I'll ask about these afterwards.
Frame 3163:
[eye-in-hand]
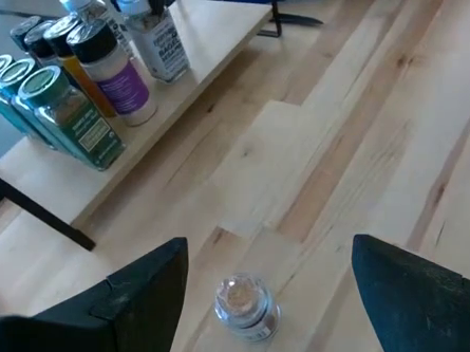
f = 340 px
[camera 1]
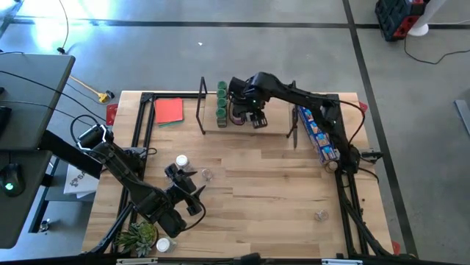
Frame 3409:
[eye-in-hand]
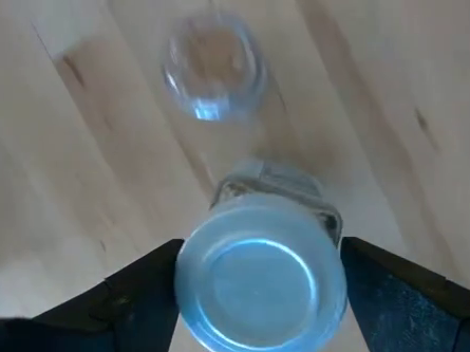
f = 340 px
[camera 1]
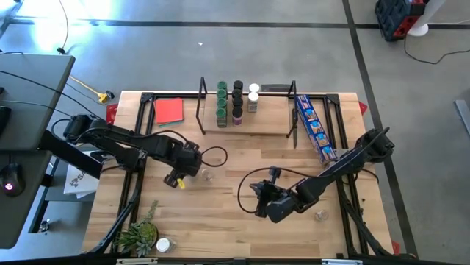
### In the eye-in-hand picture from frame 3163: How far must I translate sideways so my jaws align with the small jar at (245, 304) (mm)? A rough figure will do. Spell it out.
Three millimetres left

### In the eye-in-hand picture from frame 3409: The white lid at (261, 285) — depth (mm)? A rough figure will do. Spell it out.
Eighty-five millimetres

